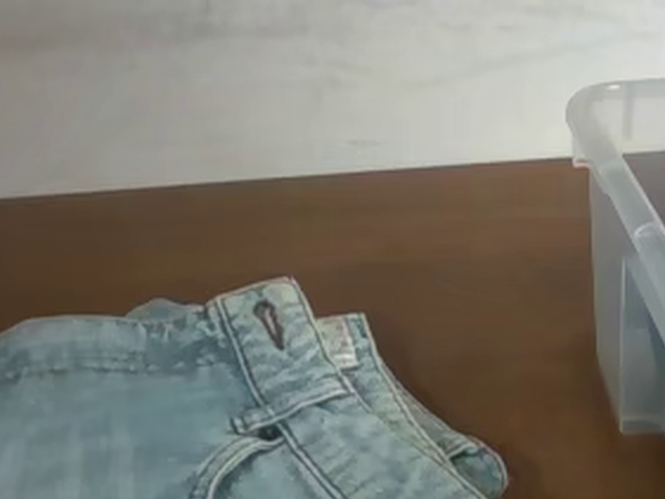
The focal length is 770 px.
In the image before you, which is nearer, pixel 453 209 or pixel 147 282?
pixel 147 282

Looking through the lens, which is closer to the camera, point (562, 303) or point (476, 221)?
point (562, 303)

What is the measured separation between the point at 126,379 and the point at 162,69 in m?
0.324

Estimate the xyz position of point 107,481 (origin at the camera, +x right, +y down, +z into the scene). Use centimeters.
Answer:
(-8.6, 9.0, 30.4)

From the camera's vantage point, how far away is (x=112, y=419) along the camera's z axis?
33.2cm

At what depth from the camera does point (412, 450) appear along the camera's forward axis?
287 mm

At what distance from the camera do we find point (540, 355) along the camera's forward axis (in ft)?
1.290

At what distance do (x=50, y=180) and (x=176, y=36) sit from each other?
164mm

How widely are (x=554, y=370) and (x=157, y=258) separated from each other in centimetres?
28.8

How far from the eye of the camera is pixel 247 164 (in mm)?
637

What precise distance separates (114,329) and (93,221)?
10.15 inches

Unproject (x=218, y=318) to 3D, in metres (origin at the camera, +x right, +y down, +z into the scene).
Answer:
(-0.052, 0.033, 0.374)

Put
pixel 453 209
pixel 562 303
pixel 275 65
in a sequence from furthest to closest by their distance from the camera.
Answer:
pixel 275 65, pixel 453 209, pixel 562 303

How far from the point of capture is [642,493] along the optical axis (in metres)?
0.304

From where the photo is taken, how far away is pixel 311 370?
0.350m

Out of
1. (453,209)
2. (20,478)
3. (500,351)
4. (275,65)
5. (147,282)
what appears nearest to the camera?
(20,478)

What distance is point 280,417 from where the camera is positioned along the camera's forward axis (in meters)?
0.329

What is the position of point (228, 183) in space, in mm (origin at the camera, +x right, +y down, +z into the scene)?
(-81, -52, 641)

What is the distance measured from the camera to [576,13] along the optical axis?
1.826 ft

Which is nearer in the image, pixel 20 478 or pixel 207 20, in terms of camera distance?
pixel 20 478

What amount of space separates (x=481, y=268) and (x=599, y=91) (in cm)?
16.9

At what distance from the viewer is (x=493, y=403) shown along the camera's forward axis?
36.7 centimetres

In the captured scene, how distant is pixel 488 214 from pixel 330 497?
1.019 ft
